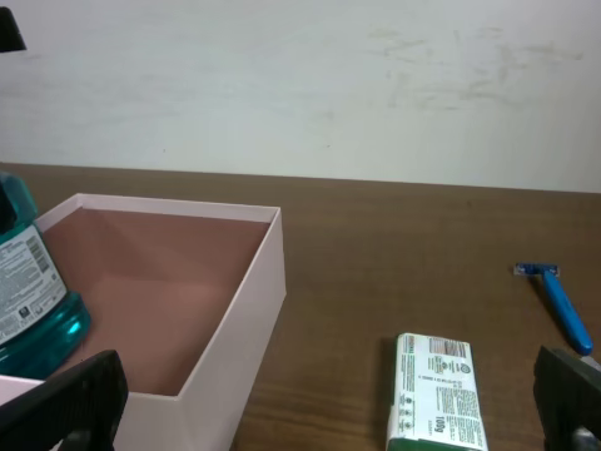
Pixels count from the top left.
farther from camera: the spot at pixel (268, 415) than the spot at pixel (366, 21)?
A) No
B) Yes
Answer:
A
Compare the depth of the spot at pixel (173, 20) and the spot at pixel (77, 332). Which is farther?
A) the spot at pixel (173, 20)
B) the spot at pixel (77, 332)
Answer:
A
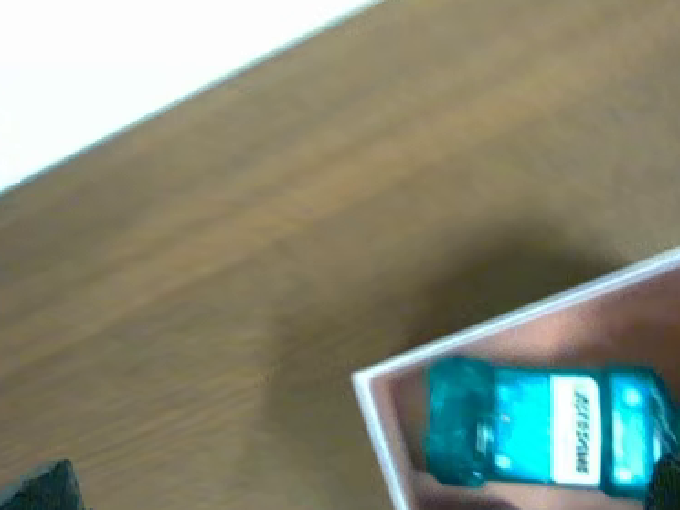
farther from camera: the spot at pixel (463, 393) than the spot at pixel (134, 260)?
A) No
B) Yes
Answer:
A
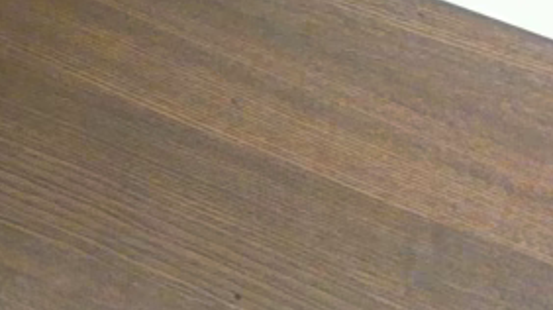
farther from camera: the spot at pixel (150, 271) than the spot at pixel (501, 26)?
A) No
B) Yes
Answer:
A
